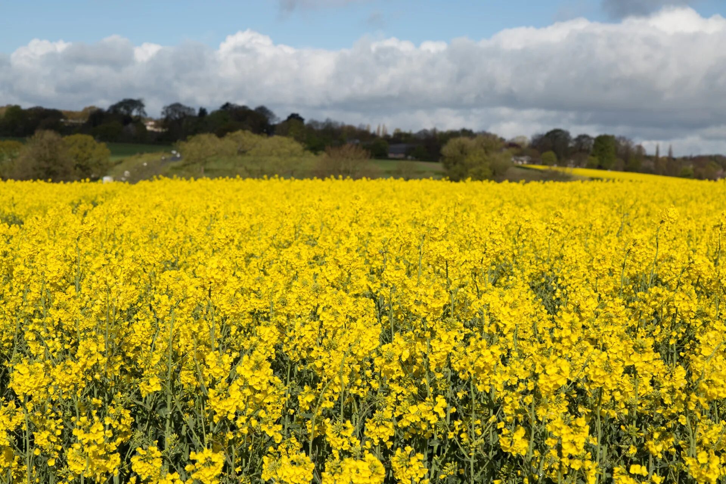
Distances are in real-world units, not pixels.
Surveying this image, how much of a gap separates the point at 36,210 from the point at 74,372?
13787 millimetres

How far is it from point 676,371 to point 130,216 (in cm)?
1153

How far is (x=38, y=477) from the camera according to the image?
4469mm

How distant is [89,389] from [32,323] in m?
1.62

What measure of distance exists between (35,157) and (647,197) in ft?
149

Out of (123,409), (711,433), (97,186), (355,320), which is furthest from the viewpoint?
(97,186)

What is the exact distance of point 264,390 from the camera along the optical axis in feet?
13.2

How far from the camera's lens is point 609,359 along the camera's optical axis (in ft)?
13.2

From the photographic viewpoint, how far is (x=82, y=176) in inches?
2087

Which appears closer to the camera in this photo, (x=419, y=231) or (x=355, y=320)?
(x=355, y=320)

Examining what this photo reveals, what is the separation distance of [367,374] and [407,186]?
60.2 feet

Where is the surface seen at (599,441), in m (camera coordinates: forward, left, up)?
(3.87, -1.66, -1.40)

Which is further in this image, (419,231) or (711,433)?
(419,231)

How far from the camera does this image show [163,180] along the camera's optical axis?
25062mm

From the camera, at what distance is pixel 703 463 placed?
3570 millimetres

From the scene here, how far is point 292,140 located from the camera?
1811 inches

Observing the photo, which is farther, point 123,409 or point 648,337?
point 648,337

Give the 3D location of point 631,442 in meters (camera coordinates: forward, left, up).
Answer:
(4.41, -2.14, -1.60)

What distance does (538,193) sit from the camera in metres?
20.1

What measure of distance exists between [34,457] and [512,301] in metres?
4.43

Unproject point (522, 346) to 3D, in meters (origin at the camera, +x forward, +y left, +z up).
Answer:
(4.57, -1.32, -0.86)

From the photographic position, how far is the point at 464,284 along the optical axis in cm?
718

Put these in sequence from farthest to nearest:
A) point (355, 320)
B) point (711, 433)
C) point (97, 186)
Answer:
point (97, 186) > point (355, 320) > point (711, 433)
